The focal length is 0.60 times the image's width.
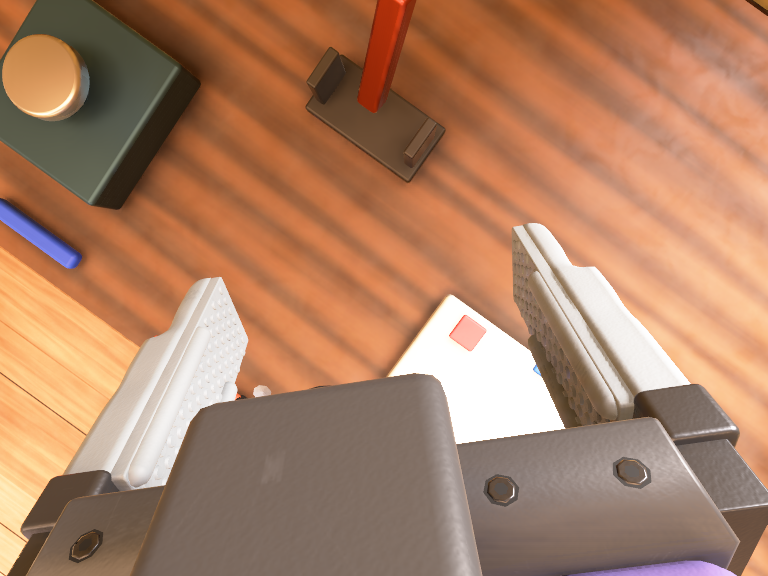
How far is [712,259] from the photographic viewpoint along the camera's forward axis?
432 millimetres

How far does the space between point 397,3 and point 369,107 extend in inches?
3.93

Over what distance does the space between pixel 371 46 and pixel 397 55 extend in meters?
0.020

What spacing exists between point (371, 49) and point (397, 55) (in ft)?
0.064

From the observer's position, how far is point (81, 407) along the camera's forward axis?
137.2 centimetres

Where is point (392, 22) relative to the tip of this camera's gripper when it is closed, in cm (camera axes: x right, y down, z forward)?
(1.0, -16.7, 13.6)

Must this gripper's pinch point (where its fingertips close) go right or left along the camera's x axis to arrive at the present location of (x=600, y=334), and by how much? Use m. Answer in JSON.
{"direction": "right", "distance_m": 0.051}

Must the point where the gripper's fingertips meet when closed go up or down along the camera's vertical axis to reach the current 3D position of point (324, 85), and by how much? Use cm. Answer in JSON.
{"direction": "up", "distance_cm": 17.4}

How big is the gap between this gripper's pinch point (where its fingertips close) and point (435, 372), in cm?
29.2

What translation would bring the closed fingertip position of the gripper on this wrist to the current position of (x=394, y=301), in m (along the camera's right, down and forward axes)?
(0.014, 0.014, 0.292)

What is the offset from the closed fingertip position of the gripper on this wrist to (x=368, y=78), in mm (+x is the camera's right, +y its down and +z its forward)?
(-7, -156, 191)

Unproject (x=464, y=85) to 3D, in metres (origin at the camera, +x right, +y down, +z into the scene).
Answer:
(0.075, -0.188, 0.434)

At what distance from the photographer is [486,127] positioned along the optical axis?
1.427 ft

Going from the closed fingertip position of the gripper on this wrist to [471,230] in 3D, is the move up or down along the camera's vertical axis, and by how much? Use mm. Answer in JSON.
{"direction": "up", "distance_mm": 54}

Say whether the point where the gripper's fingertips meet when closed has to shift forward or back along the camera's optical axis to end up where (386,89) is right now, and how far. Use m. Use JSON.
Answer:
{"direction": "forward", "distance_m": 0.203}

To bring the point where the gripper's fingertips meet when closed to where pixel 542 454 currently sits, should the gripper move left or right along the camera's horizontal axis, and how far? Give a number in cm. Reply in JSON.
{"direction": "right", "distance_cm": 2.7}

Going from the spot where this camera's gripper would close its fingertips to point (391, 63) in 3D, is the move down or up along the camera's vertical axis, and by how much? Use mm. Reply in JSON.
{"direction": "up", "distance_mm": 158}

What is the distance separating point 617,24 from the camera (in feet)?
1.388

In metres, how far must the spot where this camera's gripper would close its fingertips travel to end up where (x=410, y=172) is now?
0.293

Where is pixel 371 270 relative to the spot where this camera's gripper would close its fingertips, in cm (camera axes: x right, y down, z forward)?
(-0.8, -1.6, 29.1)
